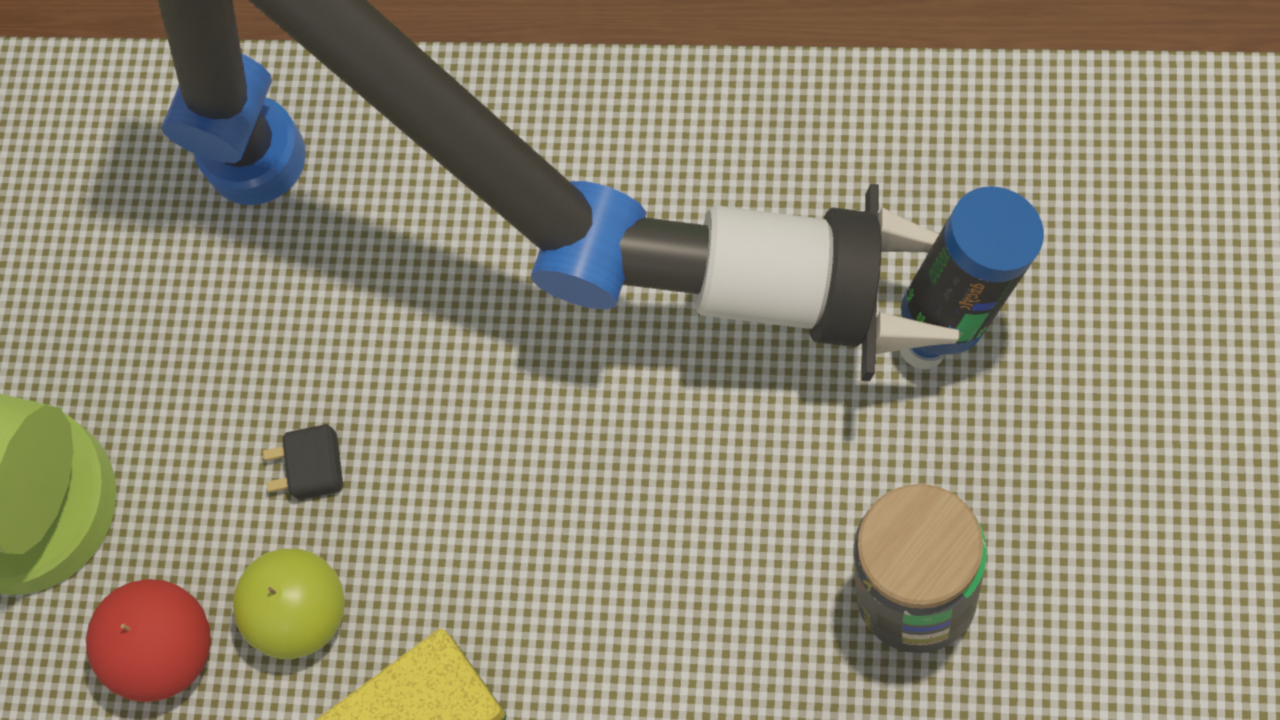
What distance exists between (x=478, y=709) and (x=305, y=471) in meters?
0.200

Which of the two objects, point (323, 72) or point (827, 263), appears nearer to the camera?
point (827, 263)

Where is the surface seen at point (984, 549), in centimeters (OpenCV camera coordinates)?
(19.7, 10.8, 114.5)

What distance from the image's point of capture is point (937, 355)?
4.234 feet

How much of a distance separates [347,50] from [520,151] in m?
0.123

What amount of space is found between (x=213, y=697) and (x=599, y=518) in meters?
0.275

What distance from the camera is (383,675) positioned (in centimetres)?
125.9

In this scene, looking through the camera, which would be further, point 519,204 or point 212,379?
point 212,379

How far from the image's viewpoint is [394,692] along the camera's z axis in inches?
49.41

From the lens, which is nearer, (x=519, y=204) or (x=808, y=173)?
(x=519, y=204)

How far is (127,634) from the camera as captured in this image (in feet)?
4.075

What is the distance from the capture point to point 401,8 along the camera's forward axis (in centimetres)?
221.8

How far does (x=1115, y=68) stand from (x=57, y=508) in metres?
0.761

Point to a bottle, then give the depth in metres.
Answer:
(972, 269), 1.155 metres

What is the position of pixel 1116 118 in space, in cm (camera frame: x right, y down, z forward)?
(32.2, -16.3, 135.3)

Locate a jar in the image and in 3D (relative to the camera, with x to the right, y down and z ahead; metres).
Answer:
(919, 567), at (0.157, 0.117, 1.128)

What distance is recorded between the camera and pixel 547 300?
1358mm

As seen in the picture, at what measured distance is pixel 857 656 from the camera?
125.6cm

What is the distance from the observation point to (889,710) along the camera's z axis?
4.079 feet
